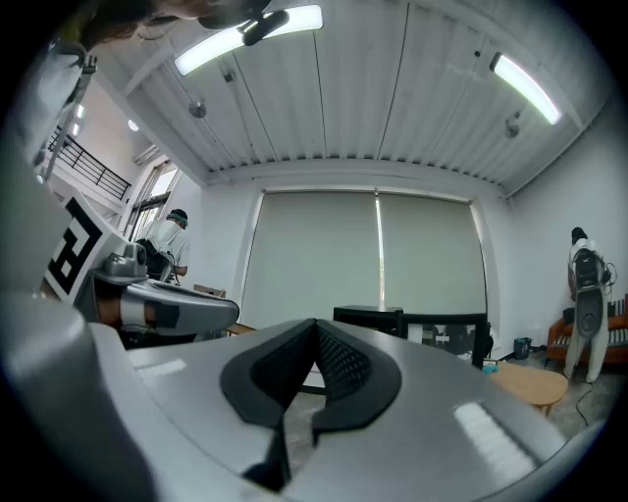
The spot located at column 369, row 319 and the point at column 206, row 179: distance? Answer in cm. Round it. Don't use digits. Three hundred centimetres.
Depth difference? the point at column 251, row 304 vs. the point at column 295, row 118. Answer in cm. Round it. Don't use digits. Thirty-eight centimetres.
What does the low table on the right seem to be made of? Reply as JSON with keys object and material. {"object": "low table", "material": "wood"}
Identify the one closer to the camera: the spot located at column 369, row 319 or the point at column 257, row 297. The spot located at column 369, row 319.
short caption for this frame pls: Gripper view of a white room with two people
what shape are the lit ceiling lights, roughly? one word Rectangular
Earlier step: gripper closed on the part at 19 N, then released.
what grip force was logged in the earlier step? 19 N
